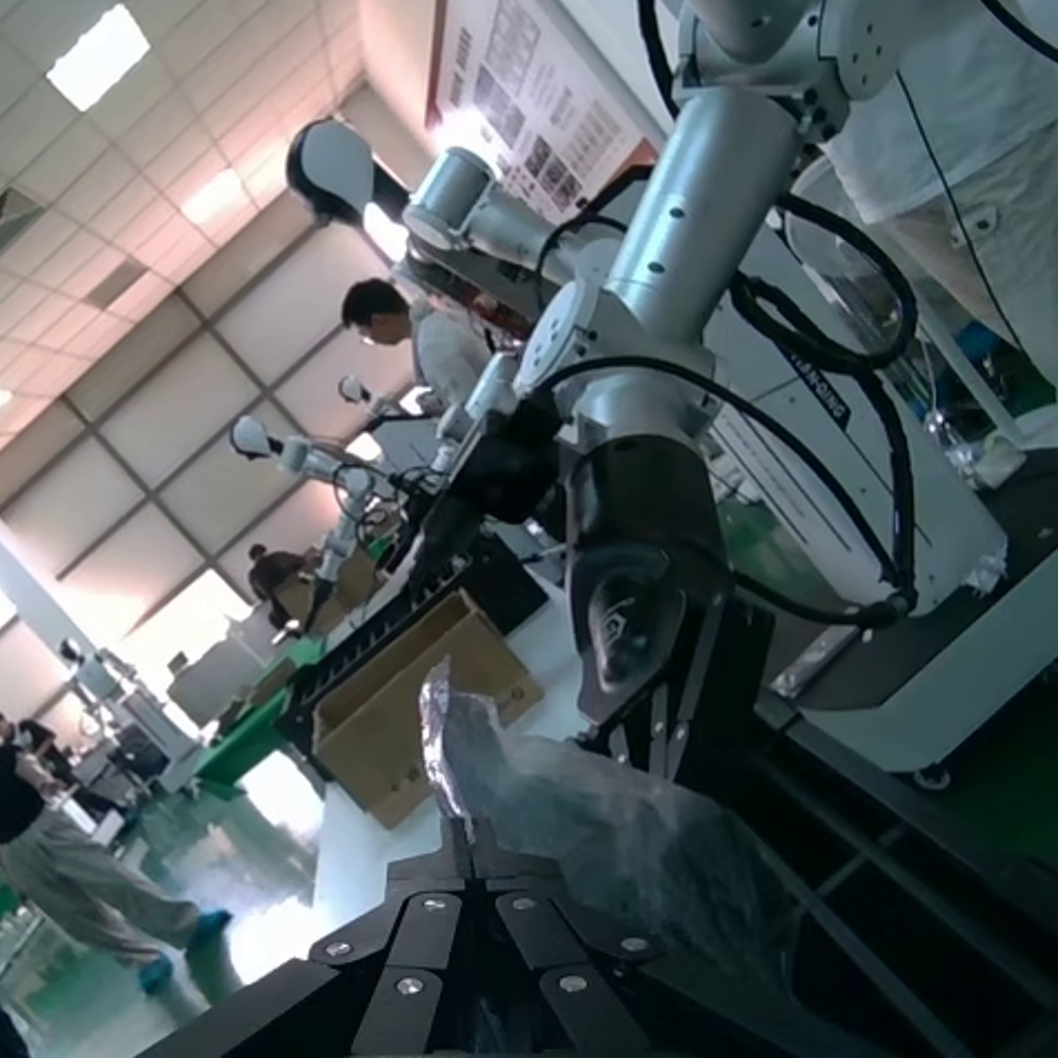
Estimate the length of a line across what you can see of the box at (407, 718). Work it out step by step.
Physical span ≈ 30.8 cm
Opposite edges: (336, 781), (502, 636)
Apparent span = √((502 − 336)² + (781 − 636)²) = 220 px
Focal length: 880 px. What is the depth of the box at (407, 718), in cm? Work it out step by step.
Depth = focal length × physical span ÷ apparent span = 880 × 30.8 ÷ 220 = 123.2 cm
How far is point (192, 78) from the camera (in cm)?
493.7
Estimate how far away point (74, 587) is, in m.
6.943
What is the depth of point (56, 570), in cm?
696.5
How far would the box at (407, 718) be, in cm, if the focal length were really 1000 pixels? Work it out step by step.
Depth = focal length × physical span ÷ apparent span = 1000 × 30.8 ÷ 220 = 140.0 cm
